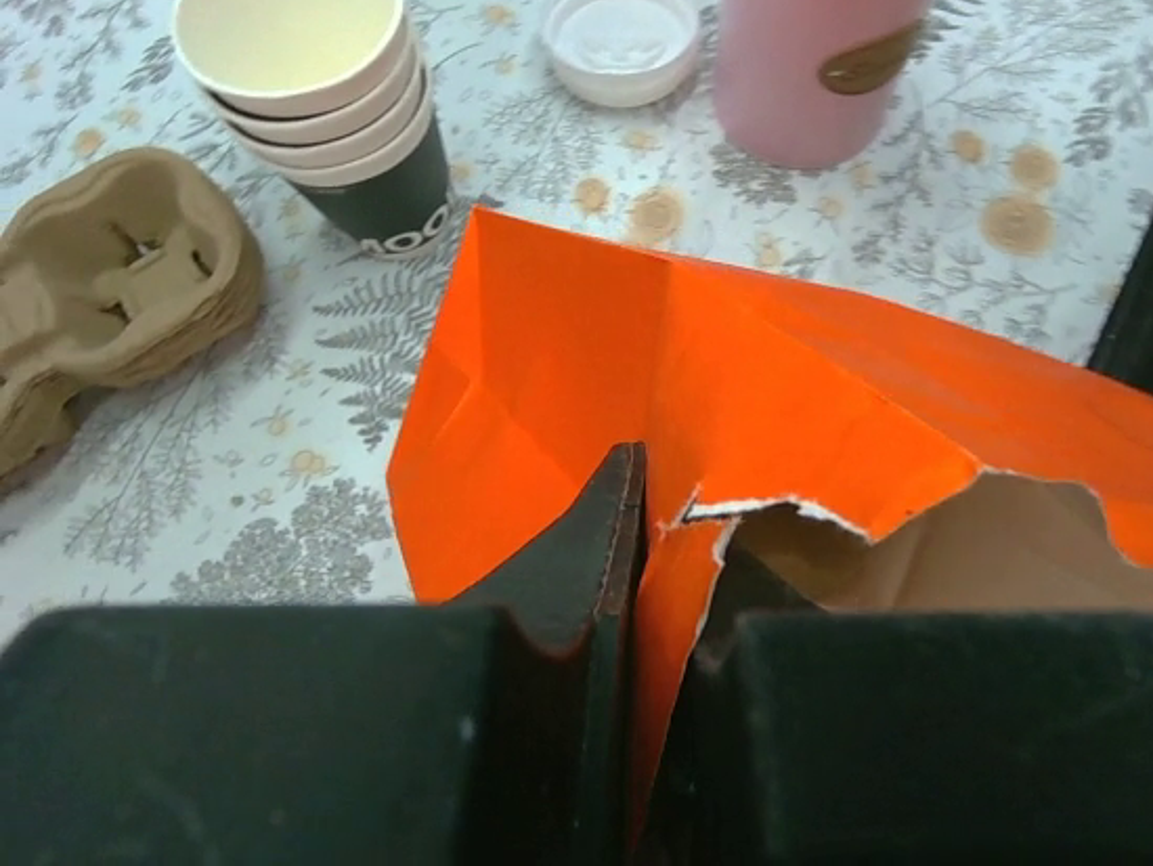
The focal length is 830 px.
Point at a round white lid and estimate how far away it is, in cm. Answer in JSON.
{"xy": [621, 26], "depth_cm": 48.5}
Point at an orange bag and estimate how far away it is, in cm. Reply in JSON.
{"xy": [705, 384], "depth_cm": 11.2}
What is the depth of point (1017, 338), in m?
0.439
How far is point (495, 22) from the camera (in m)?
0.511
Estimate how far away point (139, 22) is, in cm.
51.5
